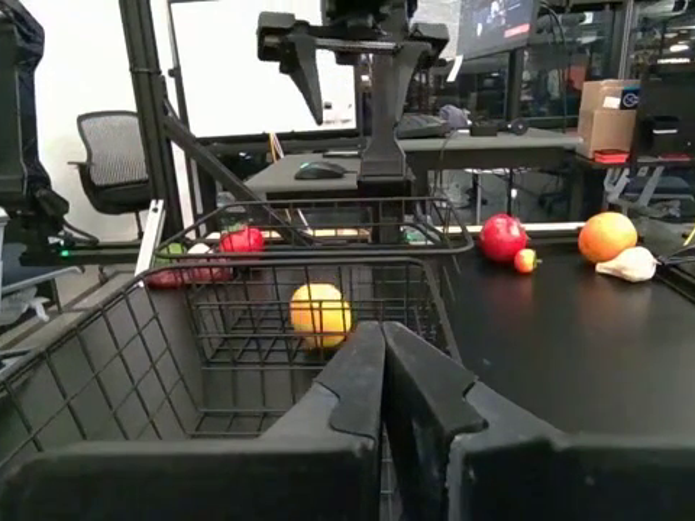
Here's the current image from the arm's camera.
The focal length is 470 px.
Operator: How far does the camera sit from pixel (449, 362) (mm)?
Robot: 82 millimeters
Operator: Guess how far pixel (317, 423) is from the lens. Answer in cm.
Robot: 6.2 centimeters
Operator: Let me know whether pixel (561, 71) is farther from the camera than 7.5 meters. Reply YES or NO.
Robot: NO
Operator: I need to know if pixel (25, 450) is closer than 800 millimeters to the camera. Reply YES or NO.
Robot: YES
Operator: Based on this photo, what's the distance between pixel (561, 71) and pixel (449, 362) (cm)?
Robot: 381.6 centimeters
